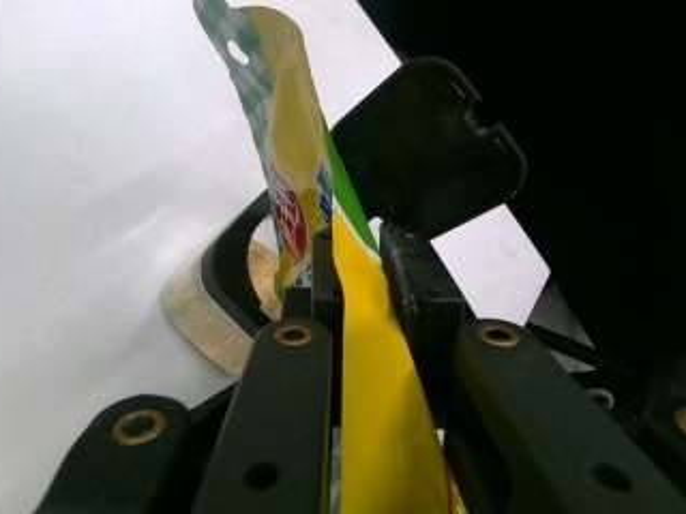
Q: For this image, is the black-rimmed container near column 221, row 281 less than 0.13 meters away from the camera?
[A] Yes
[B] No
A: B
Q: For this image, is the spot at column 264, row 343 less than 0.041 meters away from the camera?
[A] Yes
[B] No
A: B
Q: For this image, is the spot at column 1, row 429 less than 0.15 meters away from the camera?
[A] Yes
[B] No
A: B
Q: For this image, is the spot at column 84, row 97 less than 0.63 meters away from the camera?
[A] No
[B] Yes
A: B
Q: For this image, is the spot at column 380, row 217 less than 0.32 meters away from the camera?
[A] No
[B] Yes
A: B
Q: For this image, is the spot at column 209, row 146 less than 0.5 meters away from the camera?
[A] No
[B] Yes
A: B
